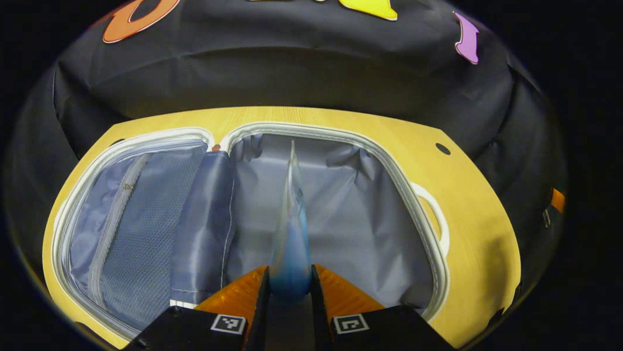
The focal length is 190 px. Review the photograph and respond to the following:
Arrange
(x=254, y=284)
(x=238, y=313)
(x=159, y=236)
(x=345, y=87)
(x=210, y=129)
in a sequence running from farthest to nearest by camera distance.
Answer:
1. (x=345, y=87)
2. (x=210, y=129)
3. (x=159, y=236)
4. (x=254, y=284)
5. (x=238, y=313)

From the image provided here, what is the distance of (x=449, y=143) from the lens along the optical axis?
0.48m

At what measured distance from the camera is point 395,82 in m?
0.41

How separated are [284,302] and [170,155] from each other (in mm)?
239

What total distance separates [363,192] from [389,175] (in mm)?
49

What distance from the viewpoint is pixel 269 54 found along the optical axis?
12.33 inches

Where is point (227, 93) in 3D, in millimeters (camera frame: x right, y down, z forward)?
(-188, -222, 364)

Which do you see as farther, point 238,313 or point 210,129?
point 210,129

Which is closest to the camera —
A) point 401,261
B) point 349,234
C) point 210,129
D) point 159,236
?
point 159,236

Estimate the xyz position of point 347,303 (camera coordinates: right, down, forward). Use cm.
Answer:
(2.2, 7.9, 7.9)

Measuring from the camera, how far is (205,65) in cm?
29.3

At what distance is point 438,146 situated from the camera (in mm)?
440

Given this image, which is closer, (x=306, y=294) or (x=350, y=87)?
(x=306, y=294)

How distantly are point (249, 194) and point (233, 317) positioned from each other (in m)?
0.17

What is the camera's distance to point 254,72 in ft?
1.12

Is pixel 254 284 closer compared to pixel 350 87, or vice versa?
pixel 254 284

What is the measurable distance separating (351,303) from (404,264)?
0.11m

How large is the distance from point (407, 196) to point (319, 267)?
0.13 m

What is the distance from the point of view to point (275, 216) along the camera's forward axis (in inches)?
8.03

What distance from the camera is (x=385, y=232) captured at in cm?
19.8

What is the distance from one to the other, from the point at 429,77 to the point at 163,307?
0.73 metres

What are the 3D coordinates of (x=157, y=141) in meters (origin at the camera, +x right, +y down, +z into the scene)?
(-0.211, -0.060, 0.191)

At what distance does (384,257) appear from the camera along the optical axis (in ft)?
0.59
